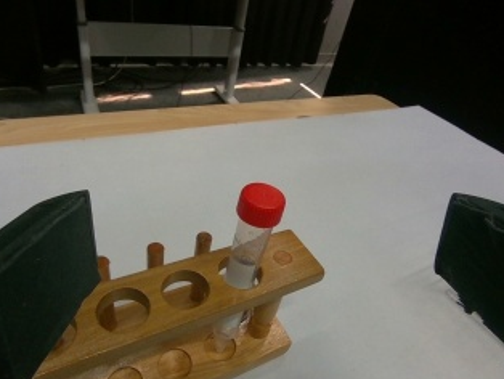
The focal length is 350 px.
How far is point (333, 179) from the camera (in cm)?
41.8
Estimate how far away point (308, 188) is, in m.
0.395
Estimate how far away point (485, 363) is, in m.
0.257
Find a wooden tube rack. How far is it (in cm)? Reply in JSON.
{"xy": [137, 338], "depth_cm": 14.4}
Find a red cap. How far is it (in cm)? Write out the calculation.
Location: (262, 198)
Edge pixels: (240, 200), (282, 211)
Span in the image = sqrt((282 - 240)^2 + (211 - 200)^2) = 43 px
True span: about 1.9 cm
Distance from the camera = focal length * true span / span in the image = 350 * 1.9 / 43 = 15.5 cm
